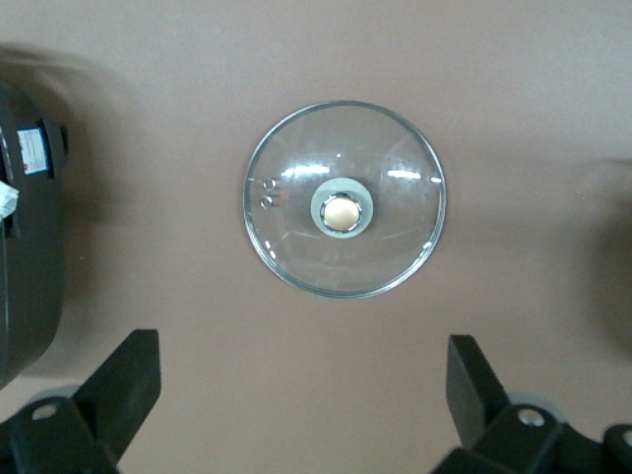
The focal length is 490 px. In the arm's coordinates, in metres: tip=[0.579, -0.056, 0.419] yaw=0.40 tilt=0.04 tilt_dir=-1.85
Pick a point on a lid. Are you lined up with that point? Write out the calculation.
Lid: at (346, 188)
Where the gripper would land: (334, 193)
Offset right in the image: about 0.013 m
Offset up in the image: about 0.002 m
Image right, in the arm's axes = (cos(yaw), sin(yaw)) = (cos(0.40), sin(0.40)) = (0.921, 0.389)
Image up, in the arm's axes = (-sin(yaw), cos(yaw)) = (-0.389, 0.921)
Move = offset right * image right + offset up * image up = 0.013 * (0.921, 0.389) + 0.002 * (-0.389, 0.921) = (0.011, 0.007) m
New position = tip + move = (0.579, -0.056) + (0.011, 0.007) = (0.590, -0.049) m
Length of the move = sqrt(0.011^2 + 0.007^2) = 0.013 m
Lined up (within 0.02 m)? 0.013 < 0.02, so yes
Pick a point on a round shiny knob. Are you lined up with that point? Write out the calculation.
Round shiny knob: at (340, 214)
Where the gripper would land: (334, 193)
Offset right in the image: about 0.006 m
Offset up in the image: about -0.021 m
Image right, in the arm's axes = (cos(yaw), sin(yaw)) = (cos(0.40), sin(0.40)) = (0.921, 0.389)
Image up, in the arm's axes = (-sin(yaw), cos(yaw)) = (-0.389, 0.921)
Move = offset right * image right + offset up * image up = 0.006 * (0.921, 0.389) + (-0.021) * (-0.389, 0.921) = (0.014, -0.017) m
New position = tip + move = (0.579, -0.056) + (0.014, -0.017) = (0.593, -0.073) m
Length of the move = sqrt(0.014^2 + (-0.017)^2) = 0.022 m
Lined up (within 0.02 m)? 0.022 >= 0.02, so no
